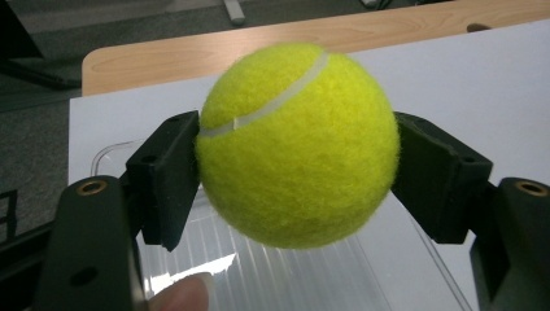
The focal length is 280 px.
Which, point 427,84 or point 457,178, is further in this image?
point 427,84

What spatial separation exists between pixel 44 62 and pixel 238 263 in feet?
4.809

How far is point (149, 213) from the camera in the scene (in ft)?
0.245

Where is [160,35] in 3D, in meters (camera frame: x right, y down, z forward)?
(-0.563, -0.589, 1.372)

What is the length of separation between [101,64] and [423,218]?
1.181 ft

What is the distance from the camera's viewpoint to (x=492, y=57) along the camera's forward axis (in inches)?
13.84

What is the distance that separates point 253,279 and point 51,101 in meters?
1.307

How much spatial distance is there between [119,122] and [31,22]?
1549 mm

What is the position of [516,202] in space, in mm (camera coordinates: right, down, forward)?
(55, 11, 64)

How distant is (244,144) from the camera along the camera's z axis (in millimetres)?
66

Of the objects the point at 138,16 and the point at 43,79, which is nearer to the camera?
the point at 43,79

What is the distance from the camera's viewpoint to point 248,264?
19.8cm

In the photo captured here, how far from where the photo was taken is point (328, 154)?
64 mm

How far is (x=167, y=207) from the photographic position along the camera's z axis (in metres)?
0.075

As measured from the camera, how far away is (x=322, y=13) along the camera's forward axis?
157.8 cm

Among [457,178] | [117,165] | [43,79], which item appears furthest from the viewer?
[43,79]

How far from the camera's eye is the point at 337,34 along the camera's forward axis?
1.280 feet

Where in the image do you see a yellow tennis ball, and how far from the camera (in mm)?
(296, 144), 63 mm
